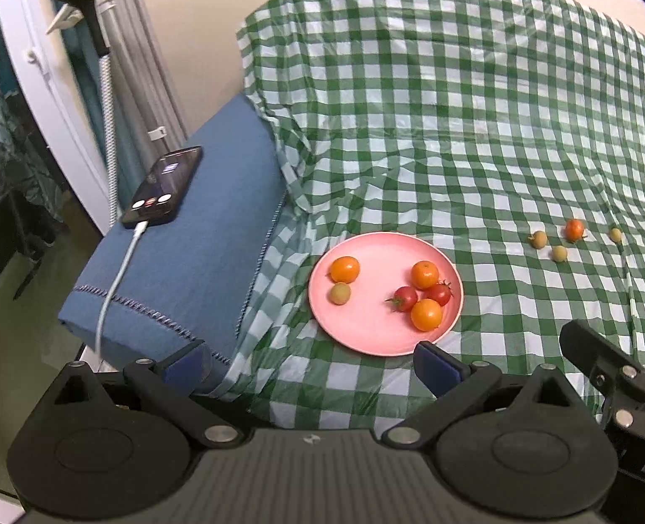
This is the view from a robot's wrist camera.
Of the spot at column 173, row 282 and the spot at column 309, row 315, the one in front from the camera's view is the spot at column 173, row 282.
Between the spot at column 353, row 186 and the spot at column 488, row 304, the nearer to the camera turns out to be the spot at column 488, row 304.
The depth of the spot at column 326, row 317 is 37.8 cm.
